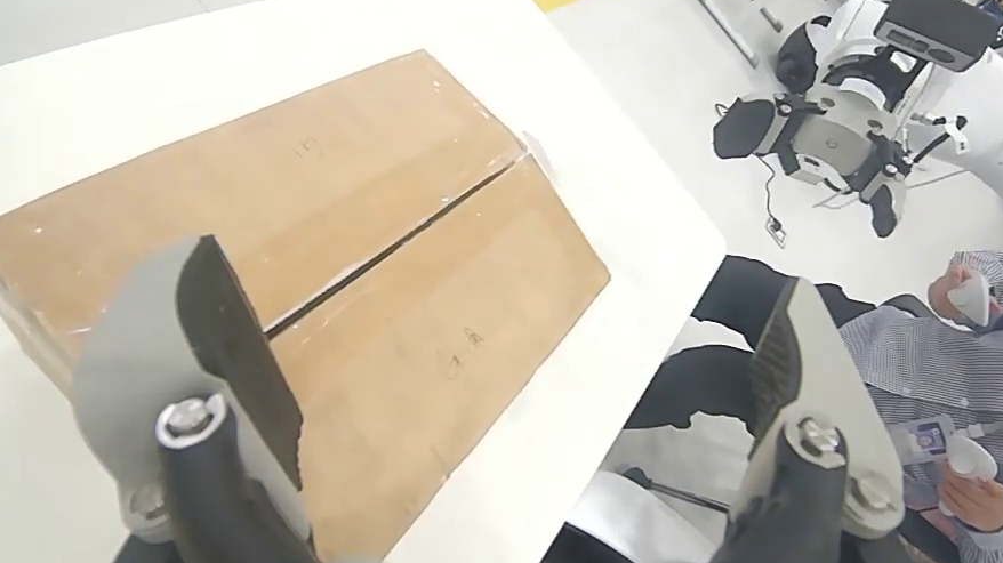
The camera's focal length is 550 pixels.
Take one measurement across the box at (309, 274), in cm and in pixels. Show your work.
Physical size ≈ 24.0 cm
Edges: (158, 150), (491, 424)
Size in the image = sqrt((491 - 158)^2 + (424 - 150)^2) = 431 px
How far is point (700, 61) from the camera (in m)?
2.66
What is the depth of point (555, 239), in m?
0.42
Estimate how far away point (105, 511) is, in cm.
33.4
